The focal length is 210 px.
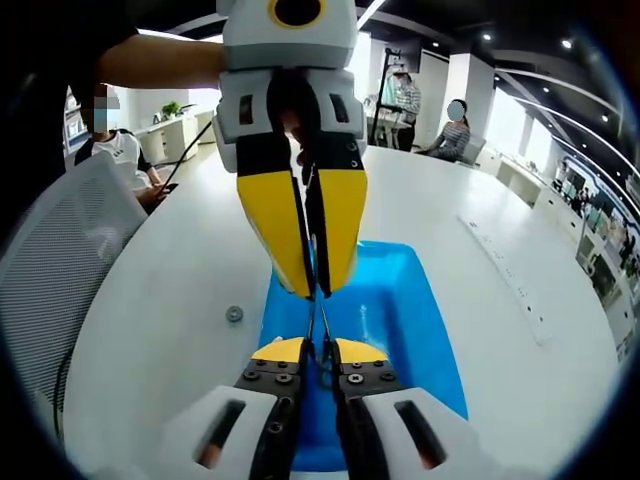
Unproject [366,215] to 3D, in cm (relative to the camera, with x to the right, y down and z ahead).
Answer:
(6.8, -4.4, 31.8)

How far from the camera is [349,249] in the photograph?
0.245 feet

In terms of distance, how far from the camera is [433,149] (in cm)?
173.2

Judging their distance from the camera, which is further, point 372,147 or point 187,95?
point 187,95

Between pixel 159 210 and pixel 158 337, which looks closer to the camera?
pixel 158 337

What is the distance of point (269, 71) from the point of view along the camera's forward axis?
8.8cm

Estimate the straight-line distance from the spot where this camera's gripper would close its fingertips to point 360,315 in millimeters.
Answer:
65

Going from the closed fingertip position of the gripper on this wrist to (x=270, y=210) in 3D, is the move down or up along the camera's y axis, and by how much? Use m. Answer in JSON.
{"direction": "up", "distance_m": 0.073}

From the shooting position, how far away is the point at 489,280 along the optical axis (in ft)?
0.746

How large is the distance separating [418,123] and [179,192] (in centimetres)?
443.9

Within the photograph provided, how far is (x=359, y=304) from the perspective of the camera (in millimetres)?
192

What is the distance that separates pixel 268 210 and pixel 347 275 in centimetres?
3.6

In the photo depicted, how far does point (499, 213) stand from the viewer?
409mm

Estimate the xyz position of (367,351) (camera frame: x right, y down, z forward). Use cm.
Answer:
(2.2, 5.2, 9.1)

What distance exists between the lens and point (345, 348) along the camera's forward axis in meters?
0.097

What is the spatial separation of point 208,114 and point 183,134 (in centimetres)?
90.9

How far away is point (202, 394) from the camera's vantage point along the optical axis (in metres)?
0.111

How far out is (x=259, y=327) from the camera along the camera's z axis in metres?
0.167

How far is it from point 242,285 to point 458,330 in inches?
8.93

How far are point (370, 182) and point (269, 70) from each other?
358 millimetres

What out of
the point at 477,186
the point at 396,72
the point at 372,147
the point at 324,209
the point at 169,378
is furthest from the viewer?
the point at 396,72

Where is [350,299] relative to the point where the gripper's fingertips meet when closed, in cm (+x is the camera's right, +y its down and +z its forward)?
(2.3, -0.9, 7.0)

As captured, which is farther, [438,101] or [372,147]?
[438,101]

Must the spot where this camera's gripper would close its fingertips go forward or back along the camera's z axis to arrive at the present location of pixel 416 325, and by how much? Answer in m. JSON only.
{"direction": "forward", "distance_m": 0.025}

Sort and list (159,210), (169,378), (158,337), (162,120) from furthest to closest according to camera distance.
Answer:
(162,120)
(159,210)
(158,337)
(169,378)

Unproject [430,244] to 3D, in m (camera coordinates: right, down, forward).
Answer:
(0.156, 0.001, 0.277)

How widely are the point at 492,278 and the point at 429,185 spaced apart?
0.299 meters
